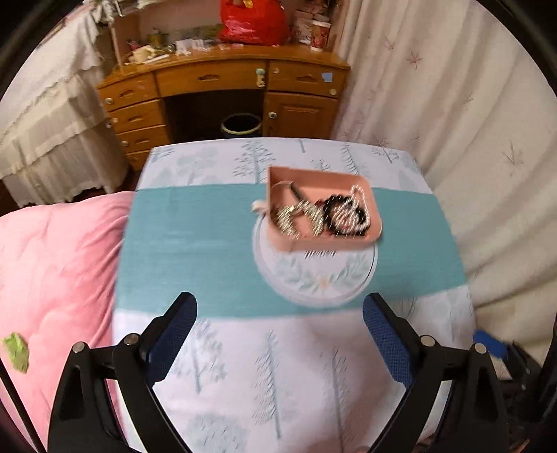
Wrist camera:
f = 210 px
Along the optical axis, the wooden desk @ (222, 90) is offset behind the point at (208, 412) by 0.552 m.
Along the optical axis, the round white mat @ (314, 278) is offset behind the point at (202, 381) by 0.081 m.
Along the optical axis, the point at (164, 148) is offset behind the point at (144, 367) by 0.347 m.
